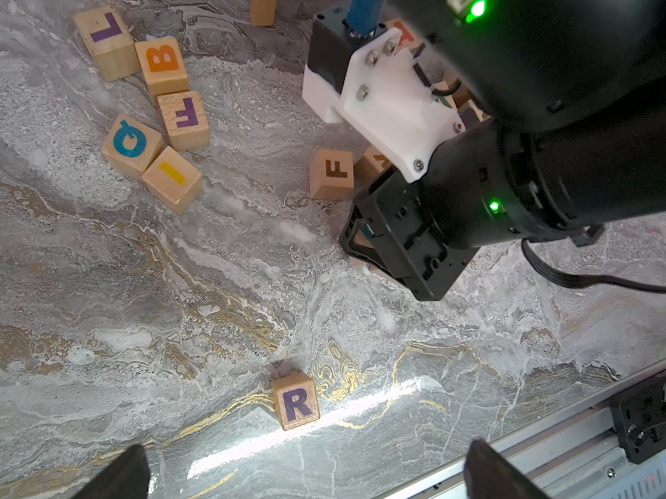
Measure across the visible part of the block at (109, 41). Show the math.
Actual size ≈ 3.0 cm
Edge pixels: (89, 51), (128, 32)
Size in the image = √((128 − 89)² + (51 − 32)²) = 43 px
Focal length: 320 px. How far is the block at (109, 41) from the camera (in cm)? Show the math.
Distance from the camera = focal length × actual size / size in the image = 320 × 3.0 / 43 = 22.3 cm
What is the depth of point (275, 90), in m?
0.29
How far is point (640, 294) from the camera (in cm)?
39.0
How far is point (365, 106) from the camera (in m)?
0.18
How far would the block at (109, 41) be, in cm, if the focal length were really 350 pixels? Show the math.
Distance from the camera = focal length × actual size / size in the image = 350 × 3.0 / 43 = 24.4 cm
